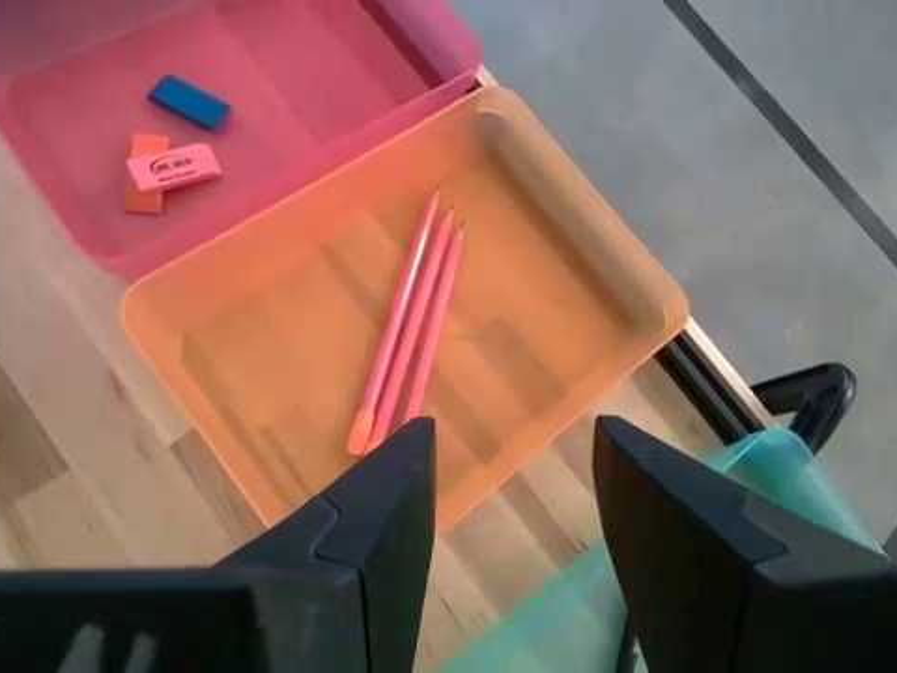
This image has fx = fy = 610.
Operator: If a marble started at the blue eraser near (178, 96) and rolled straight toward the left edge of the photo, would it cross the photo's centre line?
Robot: No.
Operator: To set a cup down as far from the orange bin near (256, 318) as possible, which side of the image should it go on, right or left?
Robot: Right.
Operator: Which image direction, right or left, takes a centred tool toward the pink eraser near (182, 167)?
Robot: Left.
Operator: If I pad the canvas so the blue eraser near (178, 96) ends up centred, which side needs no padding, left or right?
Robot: Right.
